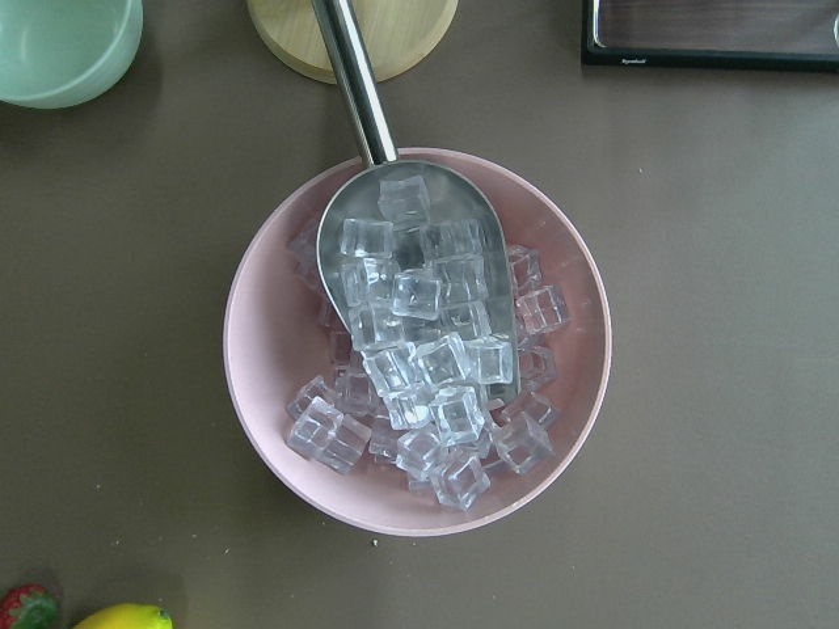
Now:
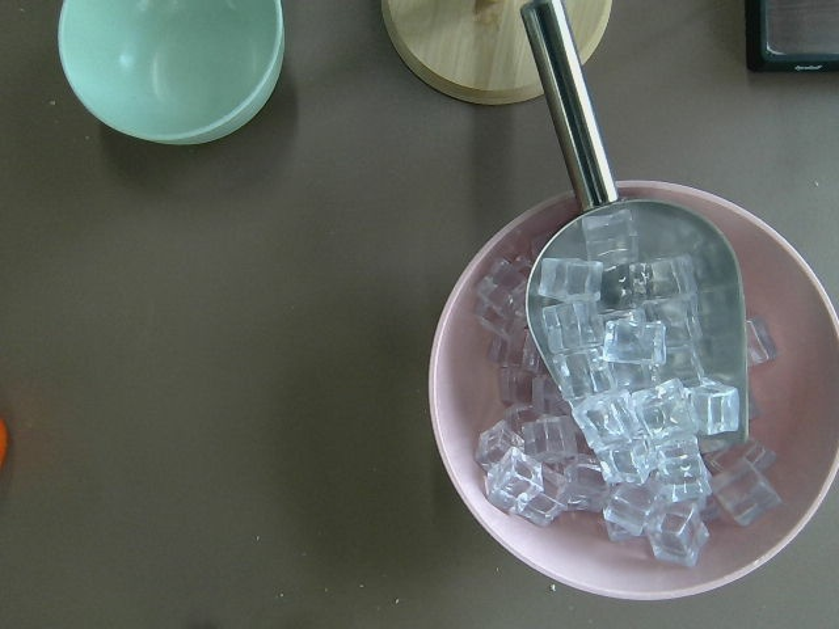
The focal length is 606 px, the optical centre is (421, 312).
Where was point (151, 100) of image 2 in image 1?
[18, 66]
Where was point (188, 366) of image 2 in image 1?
[42, 320]
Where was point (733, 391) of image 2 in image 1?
[505, 345]
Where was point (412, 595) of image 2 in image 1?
[241, 546]
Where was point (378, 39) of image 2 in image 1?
[240, 20]
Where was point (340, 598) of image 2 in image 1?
[173, 546]
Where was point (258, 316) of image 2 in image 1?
[112, 275]
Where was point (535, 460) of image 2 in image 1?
[339, 411]
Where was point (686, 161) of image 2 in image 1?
[520, 146]
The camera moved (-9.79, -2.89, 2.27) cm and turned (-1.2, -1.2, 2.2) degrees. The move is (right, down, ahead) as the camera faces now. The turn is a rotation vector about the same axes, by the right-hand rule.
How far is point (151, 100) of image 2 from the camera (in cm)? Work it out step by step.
In image 1: (18, 66)
Lens distortion: small
With the camera's turn undone = (18, 66) rotated by (1.2, 1.2, -2.2) degrees = (23, 70)
Shift in x = 23 − 151 = -128 px
Pixels from centre = 23 − 421 = -398 px
Depth = (focal length × move right − pixels from centre × move ahead) / shift = (606 × (-9.79) − (-398) × 2.27) / (-128) = (-5932.74 − (-903.46)) / (-128) = -5029.28 / (-128) = 39.3 cm
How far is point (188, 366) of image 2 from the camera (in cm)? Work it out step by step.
In image 1: (42, 320)
Lens distortion: small
With the camera's turn undone = (42, 320) rotated by (1.2, 1.2, -2.2) degrees = (60, 321)
Shift in x = 60 − 188 = -128 px
Pixels from centre = 60 − 421 = -361 px
Depth = (focal length × move right − pixels from centre × move ahead) / shift = (606 × (-9.79) − (-361) × 2.27) / (-128) = (-5932.74 − (-819.47)) / (-128) = -5113.27 / (-128) = 39.9 cm
